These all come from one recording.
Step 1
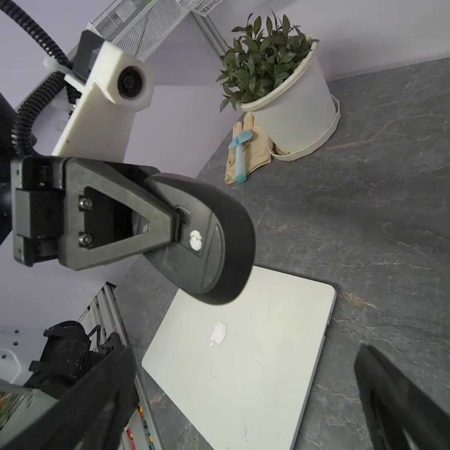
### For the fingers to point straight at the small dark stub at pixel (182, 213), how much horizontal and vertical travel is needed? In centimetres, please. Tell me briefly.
Translate 3.3 centimeters left and 3.1 centimeters up.

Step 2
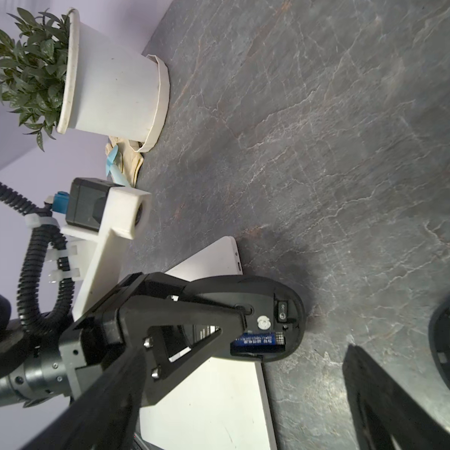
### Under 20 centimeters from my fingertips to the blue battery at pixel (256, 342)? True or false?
true

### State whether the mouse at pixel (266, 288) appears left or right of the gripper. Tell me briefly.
Easy: right.

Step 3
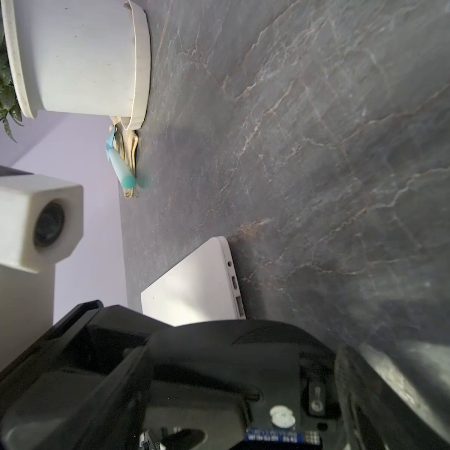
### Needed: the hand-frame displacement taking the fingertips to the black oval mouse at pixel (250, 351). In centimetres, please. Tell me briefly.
0.2 centimeters right, 0.4 centimeters up and 0.2 centimeters forward from the fingertips.

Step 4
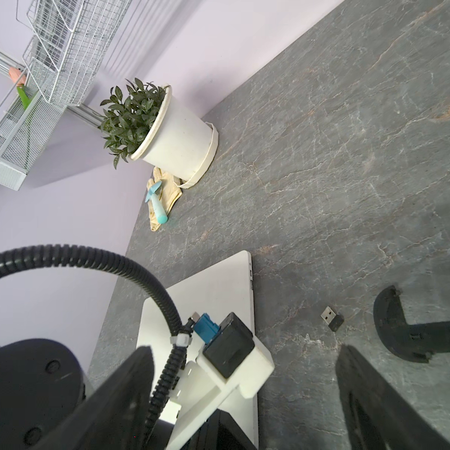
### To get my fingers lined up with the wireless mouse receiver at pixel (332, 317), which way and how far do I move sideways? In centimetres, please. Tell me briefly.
Probably 8.6 centimeters right.

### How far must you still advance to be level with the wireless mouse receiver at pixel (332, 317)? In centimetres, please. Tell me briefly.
I'd say 11.8 centimeters.

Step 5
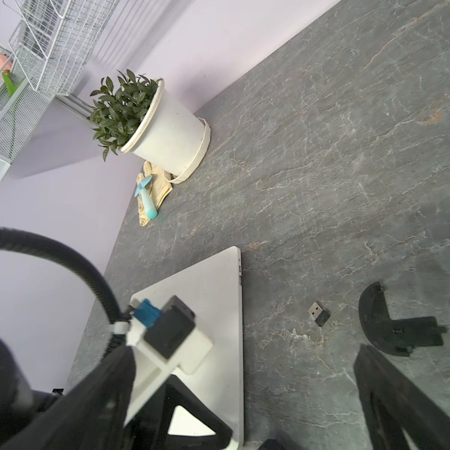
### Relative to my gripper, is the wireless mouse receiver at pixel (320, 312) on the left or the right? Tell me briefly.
Right, I think.

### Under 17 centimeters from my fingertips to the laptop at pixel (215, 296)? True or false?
false

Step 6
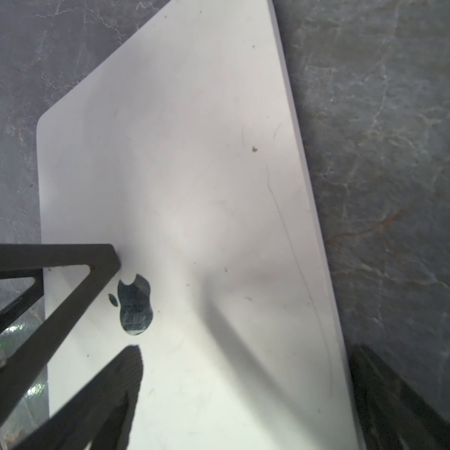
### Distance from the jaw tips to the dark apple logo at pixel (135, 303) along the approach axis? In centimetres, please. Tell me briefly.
4.8 centimeters.

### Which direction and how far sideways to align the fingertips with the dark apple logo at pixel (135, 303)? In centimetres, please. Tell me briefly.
Should be 6.3 centimeters left.

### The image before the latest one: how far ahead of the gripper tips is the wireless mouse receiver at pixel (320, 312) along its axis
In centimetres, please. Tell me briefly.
12.2 centimeters.

